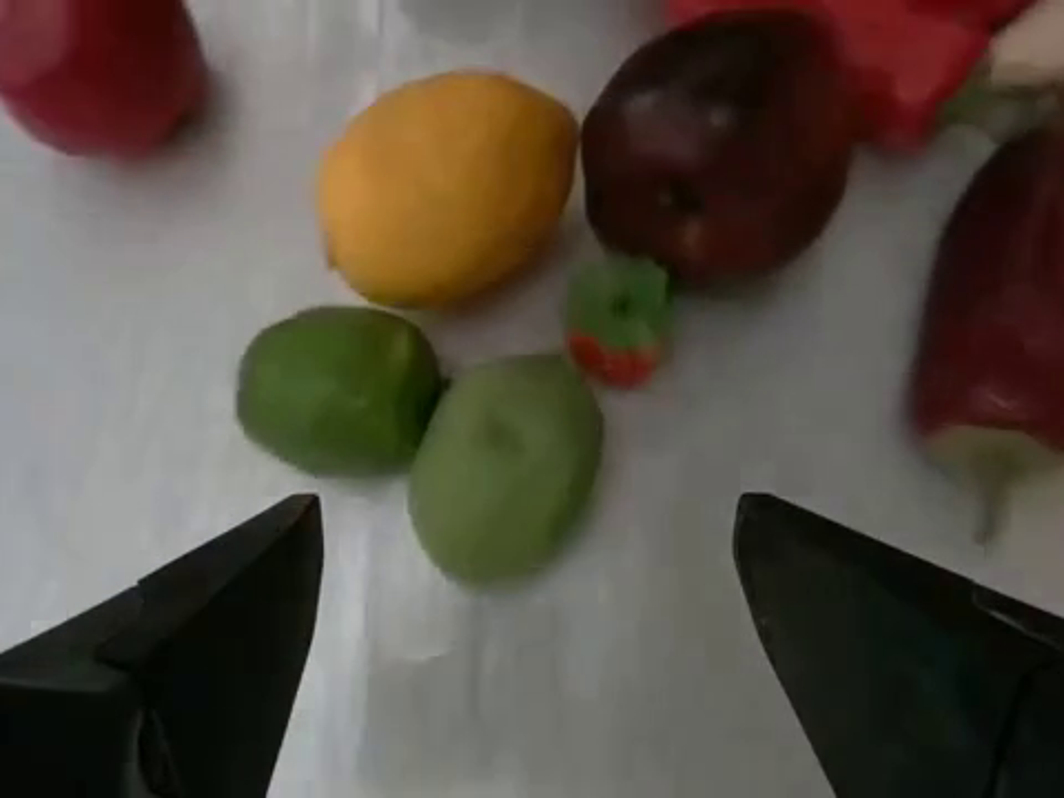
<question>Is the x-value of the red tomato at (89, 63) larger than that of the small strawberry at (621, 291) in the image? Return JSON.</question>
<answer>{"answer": "no"}</answer>
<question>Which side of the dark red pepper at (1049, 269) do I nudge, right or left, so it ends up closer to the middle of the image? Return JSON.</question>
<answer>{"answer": "right"}</answer>
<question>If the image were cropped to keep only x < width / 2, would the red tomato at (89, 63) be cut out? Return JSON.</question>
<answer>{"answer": "no"}</answer>
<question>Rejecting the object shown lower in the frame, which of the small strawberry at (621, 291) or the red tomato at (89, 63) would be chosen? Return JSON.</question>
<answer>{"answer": "the red tomato"}</answer>
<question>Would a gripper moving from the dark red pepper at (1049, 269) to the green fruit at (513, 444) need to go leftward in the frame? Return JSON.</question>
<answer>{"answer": "yes"}</answer>
